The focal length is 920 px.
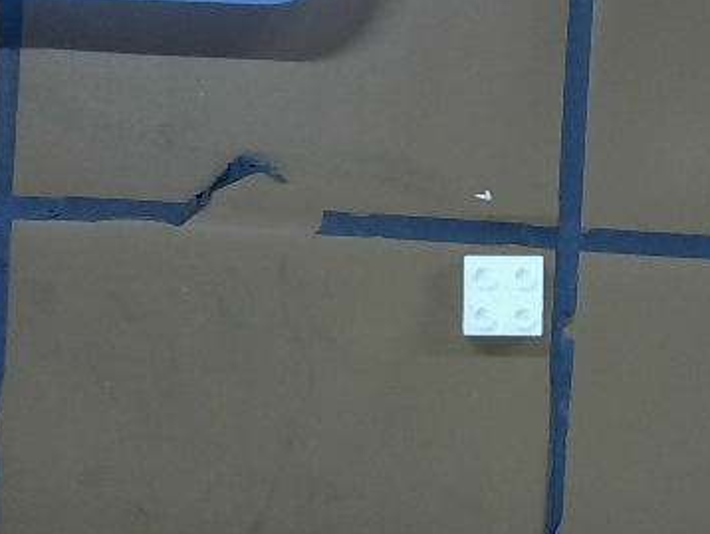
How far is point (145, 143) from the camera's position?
0.40m

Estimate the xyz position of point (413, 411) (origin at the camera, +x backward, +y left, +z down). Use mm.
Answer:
(-385, -25, 61)

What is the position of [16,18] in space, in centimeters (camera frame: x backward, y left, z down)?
(-40.1, 14.0, -10.3)

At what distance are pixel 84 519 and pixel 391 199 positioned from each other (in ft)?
0.61

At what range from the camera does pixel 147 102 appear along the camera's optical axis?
396 mm

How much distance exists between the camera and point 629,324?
0.38 m

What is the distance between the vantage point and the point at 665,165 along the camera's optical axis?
375 mm

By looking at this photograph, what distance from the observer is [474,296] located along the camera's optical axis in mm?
362

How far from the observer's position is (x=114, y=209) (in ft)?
1.30

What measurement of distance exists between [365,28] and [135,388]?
0.584 ft

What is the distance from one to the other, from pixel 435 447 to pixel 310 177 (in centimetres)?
12.4

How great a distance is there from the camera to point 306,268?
39.0 cm

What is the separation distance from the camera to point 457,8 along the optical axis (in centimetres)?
38.3

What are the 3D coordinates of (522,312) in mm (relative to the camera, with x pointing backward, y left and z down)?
(-358, -66, 18)

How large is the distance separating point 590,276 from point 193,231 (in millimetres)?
167

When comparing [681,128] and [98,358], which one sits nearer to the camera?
[681,128]

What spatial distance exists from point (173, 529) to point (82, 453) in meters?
0.05

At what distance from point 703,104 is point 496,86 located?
0.09 metres

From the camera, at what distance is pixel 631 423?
377 millimetres
